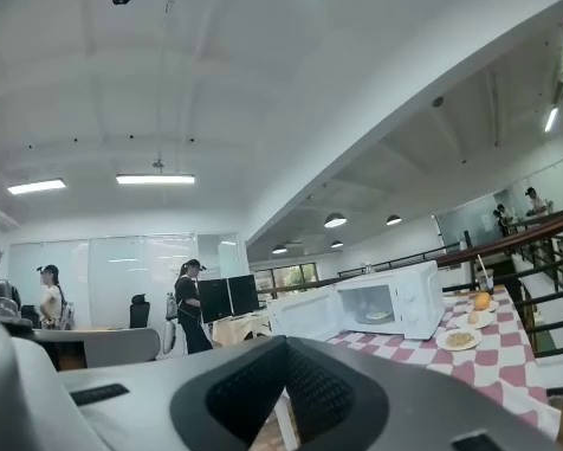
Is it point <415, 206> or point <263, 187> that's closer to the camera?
Point <263, 187>.
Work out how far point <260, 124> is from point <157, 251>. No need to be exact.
292 cm.
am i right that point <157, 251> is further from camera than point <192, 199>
No.
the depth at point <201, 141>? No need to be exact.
270 cm.
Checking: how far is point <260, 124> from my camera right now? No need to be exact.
267 cm.
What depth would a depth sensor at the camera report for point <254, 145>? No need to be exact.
304 cm.
